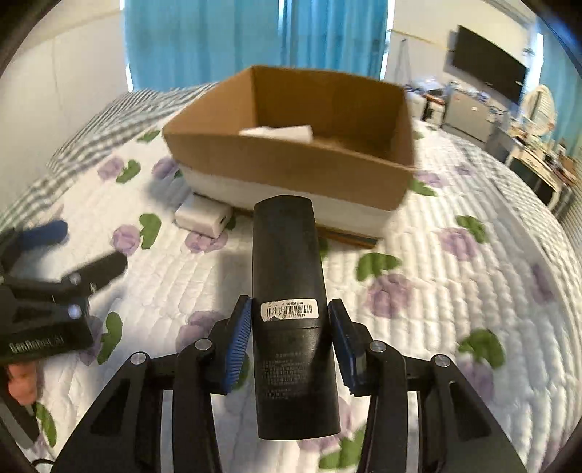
The surface at x=410, y=285 and the surface at x=273, y=352 sit about 5 inches from each other.
Relative to the camera, the surface at x=270, y=87 sits at a depth of 10 inches.
With the surface at x=362, y=173 set to zero depth, the surface at x=139, y=163 sits at 4 inches.
The surface at x=410, y=285 appears at a camera distance of 7 inches.
The camera is separated from the surface at x=403, y=287 by 7 inches.
In this image, the depth of the surface at x=273, y=352 is roughly 4 inches.
